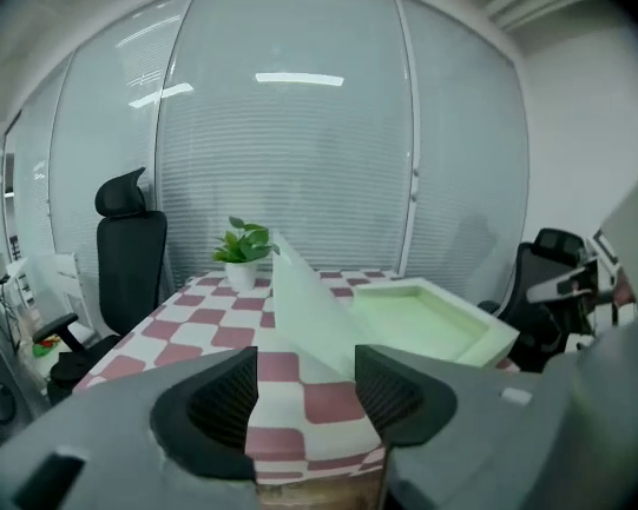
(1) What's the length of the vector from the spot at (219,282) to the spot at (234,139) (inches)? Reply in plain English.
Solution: The distance separating the spot at (219,282) and the spot at (234,139) is roughly 21.0 in.
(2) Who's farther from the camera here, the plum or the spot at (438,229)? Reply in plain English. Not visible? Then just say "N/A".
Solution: N/A
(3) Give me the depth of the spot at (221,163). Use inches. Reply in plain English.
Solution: The spot at (221,163) appears at a camera distance of 22.9 in.
